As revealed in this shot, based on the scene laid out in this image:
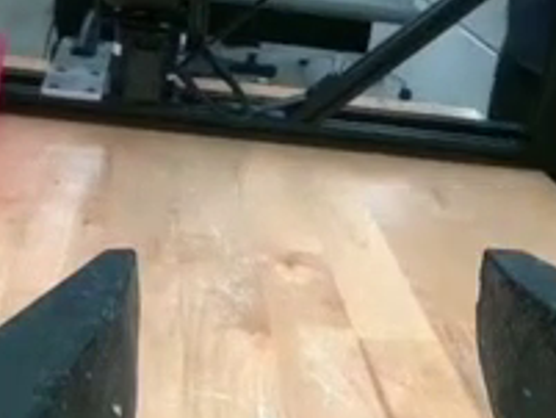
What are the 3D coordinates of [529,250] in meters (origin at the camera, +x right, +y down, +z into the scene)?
(0.172, 0.027, 0.637)

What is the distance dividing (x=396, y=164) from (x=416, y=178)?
0.033m

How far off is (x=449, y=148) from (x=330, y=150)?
108 mm

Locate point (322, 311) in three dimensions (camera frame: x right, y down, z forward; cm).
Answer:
(2.4, 5.6, 51.1)

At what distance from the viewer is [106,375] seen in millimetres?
87

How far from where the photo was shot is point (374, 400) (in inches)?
17.43

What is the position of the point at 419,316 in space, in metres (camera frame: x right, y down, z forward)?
(0.079, 0.060, 0.523)

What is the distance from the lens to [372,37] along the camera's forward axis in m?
1.085

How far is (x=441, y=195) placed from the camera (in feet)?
2.315

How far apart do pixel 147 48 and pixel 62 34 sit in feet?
0.730

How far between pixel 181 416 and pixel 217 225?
0.673 feet

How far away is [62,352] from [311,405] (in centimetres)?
36.2

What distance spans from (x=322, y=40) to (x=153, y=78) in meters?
0.374

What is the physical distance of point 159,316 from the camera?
1.570ft

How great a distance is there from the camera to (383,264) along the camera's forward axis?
1.903 ft

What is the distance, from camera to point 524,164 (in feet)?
2.645

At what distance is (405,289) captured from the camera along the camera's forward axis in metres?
0.553

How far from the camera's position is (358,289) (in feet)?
1.780
